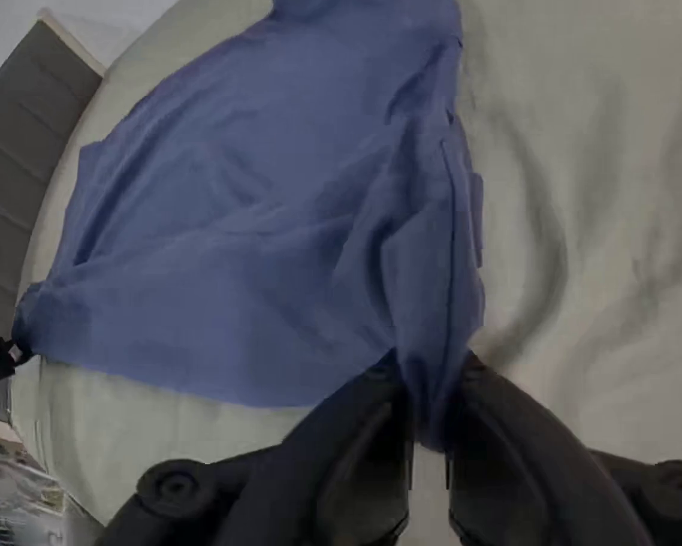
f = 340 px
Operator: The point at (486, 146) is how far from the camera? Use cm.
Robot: In this image, the depth of the point at (486, 146) is roughly 15.7 centimeters.
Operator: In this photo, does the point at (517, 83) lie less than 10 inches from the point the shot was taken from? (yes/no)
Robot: yes
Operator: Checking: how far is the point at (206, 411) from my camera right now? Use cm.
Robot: The depth of the point at (206, 411) is 22.1 centimeters.
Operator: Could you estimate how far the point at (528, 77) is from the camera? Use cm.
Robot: Along the camera's viewing axis, the point at (528, 77) is 15.4 centimeters out.
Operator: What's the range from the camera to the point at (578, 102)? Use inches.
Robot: The point at (578, 102) has a depth from the camera of 5.4 inches.
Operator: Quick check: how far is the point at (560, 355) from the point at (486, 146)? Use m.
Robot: The point at (560, 355) and the point at (486, 146) sit about 0.111 meters from each other.
